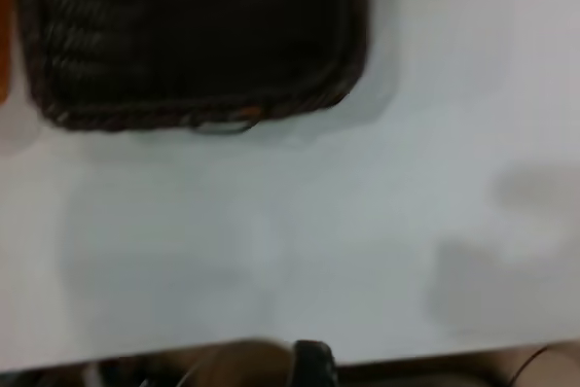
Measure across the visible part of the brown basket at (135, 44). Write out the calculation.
Physical span ≈ 21.4 cm
Opposite edges: (24, 46), (366, 46)
Apparent span = 366 - 24 = 342 px
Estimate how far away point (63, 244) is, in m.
0.483
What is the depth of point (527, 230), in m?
0.374
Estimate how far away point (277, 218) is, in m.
0.425
